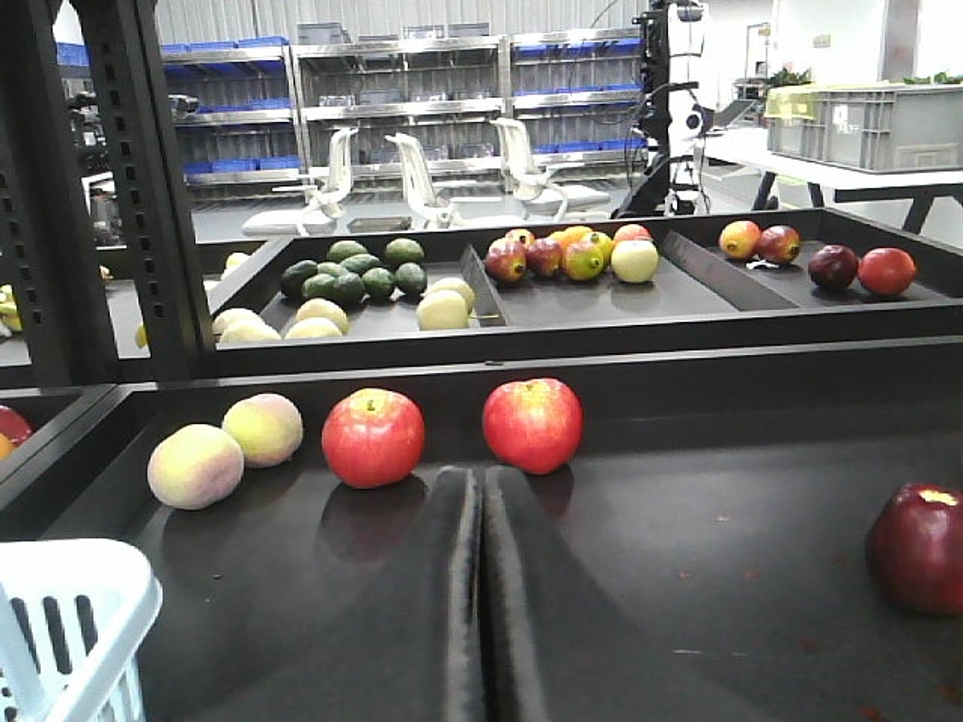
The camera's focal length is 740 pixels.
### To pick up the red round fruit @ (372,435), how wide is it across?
about 9.6 cm

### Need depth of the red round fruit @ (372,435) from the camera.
about 68.0 cm

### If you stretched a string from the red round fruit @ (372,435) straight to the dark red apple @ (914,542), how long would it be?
about 42.8 cm

